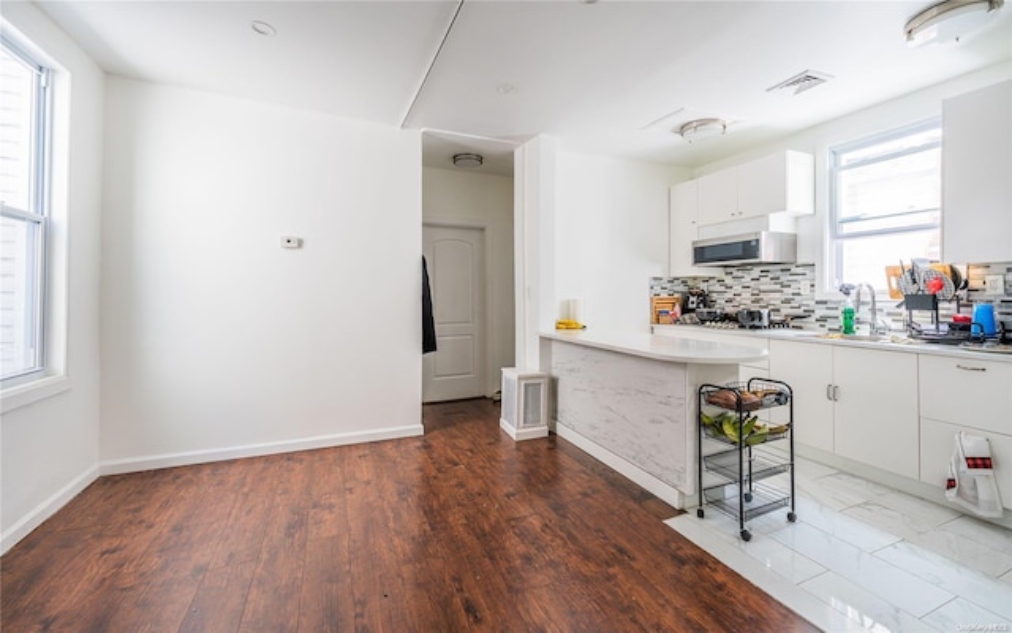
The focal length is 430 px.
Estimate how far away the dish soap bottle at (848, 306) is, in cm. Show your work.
Opposite edges: (847, 283), (848, 335)
Actual span ≈ 39.8 cm
Span in the image = √((848 - 847)² + (335 - 283)²) = 52 px
Depth = focal length × actual span / span in the image = 430 × 39.8 / 52 = 329.1 cm
